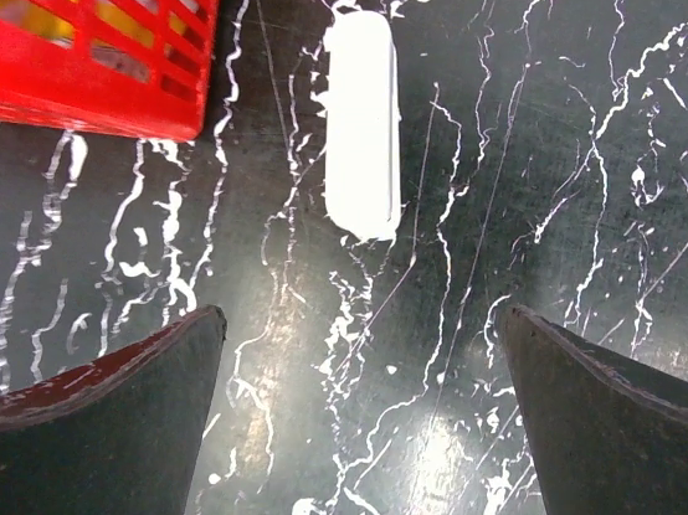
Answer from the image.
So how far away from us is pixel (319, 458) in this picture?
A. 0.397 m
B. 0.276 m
B

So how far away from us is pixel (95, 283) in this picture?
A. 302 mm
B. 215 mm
A

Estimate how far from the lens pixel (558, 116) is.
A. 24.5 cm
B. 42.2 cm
A

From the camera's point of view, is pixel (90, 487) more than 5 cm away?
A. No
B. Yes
B

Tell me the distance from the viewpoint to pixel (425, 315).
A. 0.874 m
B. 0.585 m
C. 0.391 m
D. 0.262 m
D

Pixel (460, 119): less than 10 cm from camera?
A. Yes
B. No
B

